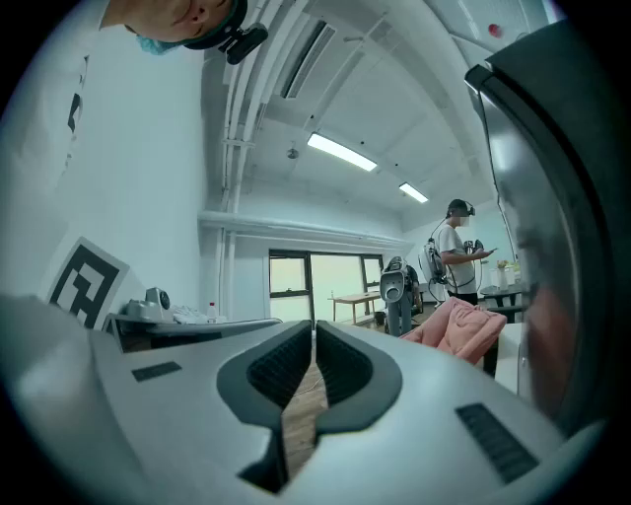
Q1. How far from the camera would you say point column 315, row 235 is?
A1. The range from the camera to point column 315, row 235 is 2.87 m.

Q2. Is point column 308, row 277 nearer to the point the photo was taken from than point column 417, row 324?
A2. no

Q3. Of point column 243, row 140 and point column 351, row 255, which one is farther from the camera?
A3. Depth comparison of point column 351, row 255 and point column 243, row 140: the farther is point column 351, row 255.

